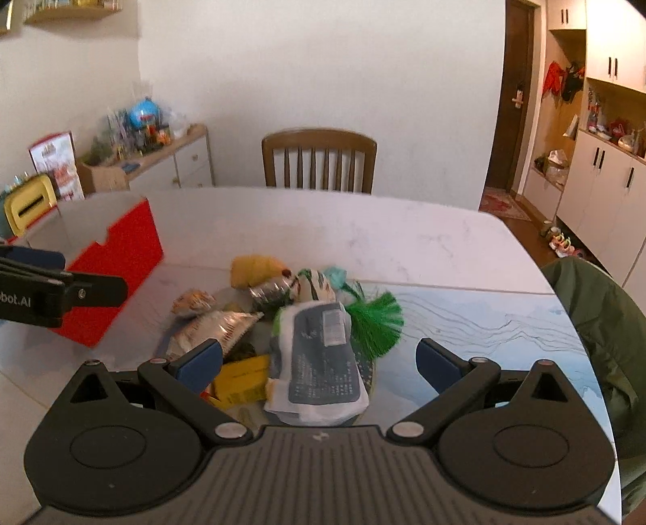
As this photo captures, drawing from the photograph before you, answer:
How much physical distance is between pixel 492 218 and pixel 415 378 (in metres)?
0.455

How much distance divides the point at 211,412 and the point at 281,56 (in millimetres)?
1283

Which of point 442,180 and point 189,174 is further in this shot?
point 442,180

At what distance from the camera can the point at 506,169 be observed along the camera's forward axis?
2545 mm

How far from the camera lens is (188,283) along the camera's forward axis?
0.400 m

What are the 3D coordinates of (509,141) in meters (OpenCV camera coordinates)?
(1.871, -1.264, 2.371)

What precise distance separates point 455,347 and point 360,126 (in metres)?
1.068

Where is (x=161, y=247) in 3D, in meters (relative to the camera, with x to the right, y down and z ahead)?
(-0.255, -0.035, 0.436)

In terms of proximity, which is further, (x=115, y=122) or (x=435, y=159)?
(x=435, y=159)

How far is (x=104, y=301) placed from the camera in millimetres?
138

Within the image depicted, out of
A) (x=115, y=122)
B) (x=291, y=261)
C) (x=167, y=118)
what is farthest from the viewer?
(x=167, y=118)

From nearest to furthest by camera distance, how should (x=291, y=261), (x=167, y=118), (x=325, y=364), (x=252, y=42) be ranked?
1. (x=325, y=364)
2. (x=291, y=261)
3. (x=252, y=42)
4. (x=167, y=118)

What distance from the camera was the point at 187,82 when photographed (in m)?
1.057

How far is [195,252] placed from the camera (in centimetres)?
46.2

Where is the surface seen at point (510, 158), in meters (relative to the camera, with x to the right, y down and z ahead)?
(1.921, -1.120, 2.472)

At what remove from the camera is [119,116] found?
0.922 m

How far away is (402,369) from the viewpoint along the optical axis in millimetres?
294

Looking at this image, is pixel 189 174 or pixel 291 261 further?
pixel 189 174

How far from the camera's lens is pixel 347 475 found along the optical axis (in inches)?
1.72

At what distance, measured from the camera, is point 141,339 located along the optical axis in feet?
1.029

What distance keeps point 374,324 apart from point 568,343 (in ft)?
0.924

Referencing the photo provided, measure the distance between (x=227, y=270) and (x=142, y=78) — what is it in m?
1.293

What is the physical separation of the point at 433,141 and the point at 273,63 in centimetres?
73.7
